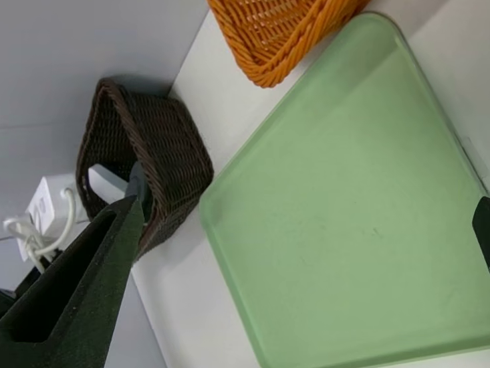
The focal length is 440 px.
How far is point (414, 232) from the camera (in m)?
0.349
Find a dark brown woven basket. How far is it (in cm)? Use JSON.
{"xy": [142, 129], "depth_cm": 52.0}
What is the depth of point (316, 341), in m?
0.482
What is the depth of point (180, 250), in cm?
72.8
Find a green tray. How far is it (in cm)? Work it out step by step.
Location: (337, 203)
Endpoints: (293, 87), (405, 360)
Size in the image = √((405 − 293)² + (360 − 87)²) = 295 px
Actual size ≈ 27.5 cm
Depth = focal length × actual size ÷ size in the image = 440 × 27.5 ÷ 295 = 41.0 cm
